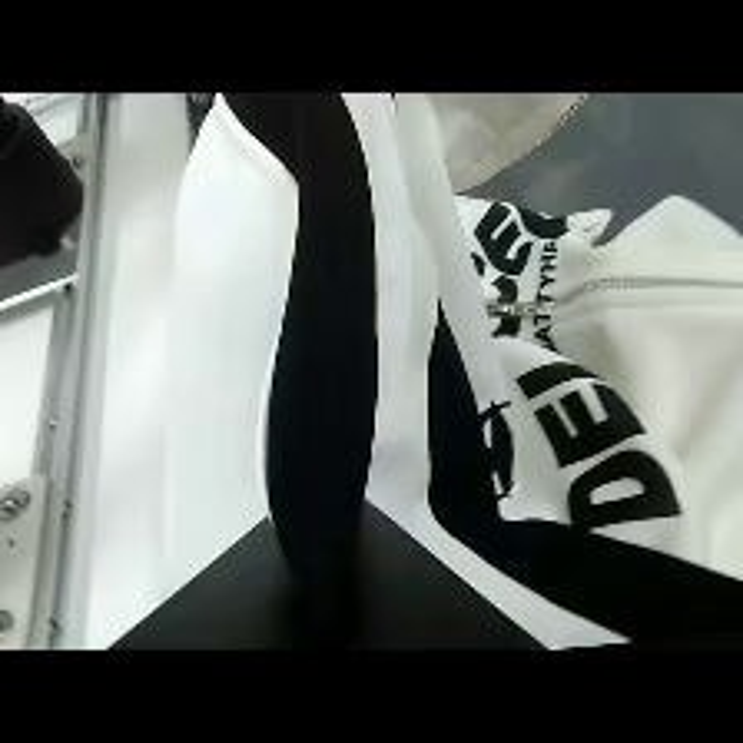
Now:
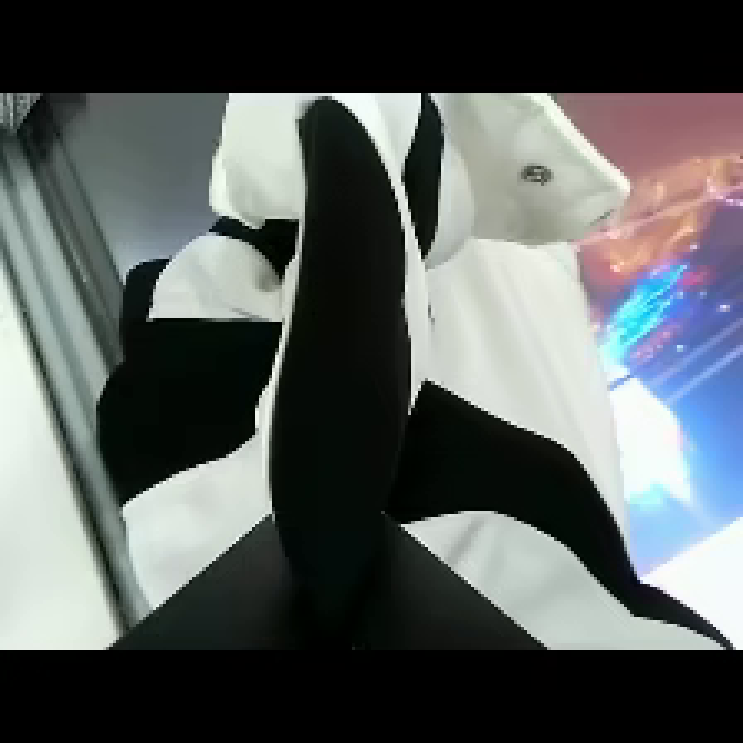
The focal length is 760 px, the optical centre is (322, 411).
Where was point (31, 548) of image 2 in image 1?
[134, 501]
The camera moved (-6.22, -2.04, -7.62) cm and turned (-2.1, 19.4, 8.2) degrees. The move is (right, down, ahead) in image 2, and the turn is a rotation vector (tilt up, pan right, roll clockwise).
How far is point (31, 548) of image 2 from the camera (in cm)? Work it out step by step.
Same point in image 1: (134, 501)
Lens distortion: small
Corrected for the turn = (134, 501) rotated by (2.1, -19.4, -8.2) degrees = (-158, 535)
Parallax in x = -158 - 31 = -189 px
Pixels from centre = -158 - 322 = -480 px
Depth = (focal length * move right - pixels from centre * move ahead) / parallax = (760 * (-6.22) - (-480) * (-7.62)) / (-189) = (-4727.2 - 3657.6) / (-189) = -8384.8 / (-189) = 44.4 cm
